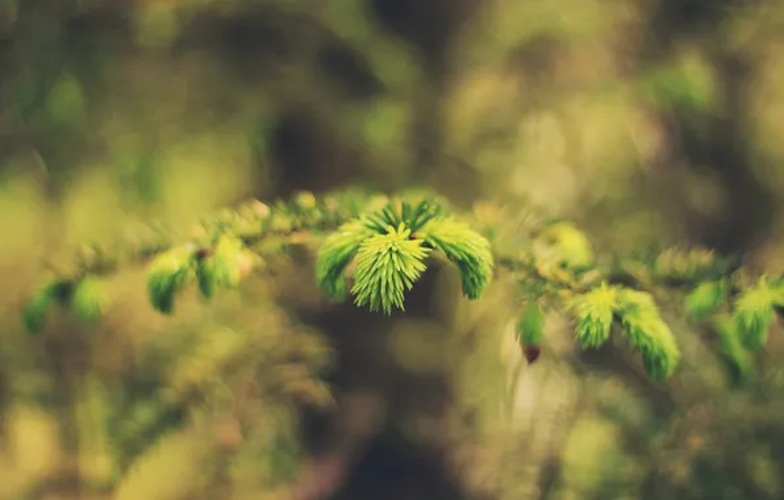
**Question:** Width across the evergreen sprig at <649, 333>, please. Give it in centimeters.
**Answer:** Just about 1.3 cm.

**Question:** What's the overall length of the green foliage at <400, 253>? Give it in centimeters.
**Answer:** Approximately 5.2 cm.

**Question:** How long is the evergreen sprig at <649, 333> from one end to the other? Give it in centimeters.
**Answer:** Looks like 3.0 cm.

